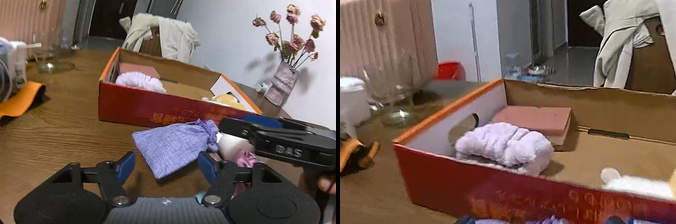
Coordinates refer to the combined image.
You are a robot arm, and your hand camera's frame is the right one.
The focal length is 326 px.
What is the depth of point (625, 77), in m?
1.07
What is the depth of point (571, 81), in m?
3.19
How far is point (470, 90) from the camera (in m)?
0.67
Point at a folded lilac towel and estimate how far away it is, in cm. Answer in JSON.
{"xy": [505, 148], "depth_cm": 34.2}
